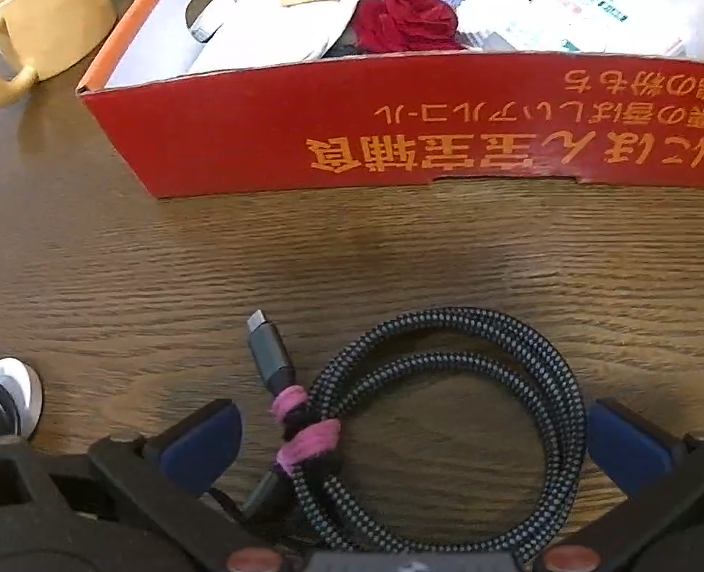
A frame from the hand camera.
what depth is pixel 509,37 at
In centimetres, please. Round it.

around 20 centimetres

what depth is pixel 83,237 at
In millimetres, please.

around 253 millimetres

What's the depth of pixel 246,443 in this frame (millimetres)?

around 184 millimetres

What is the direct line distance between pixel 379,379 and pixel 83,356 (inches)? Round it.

around 5 inches

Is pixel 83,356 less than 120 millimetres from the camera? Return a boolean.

false

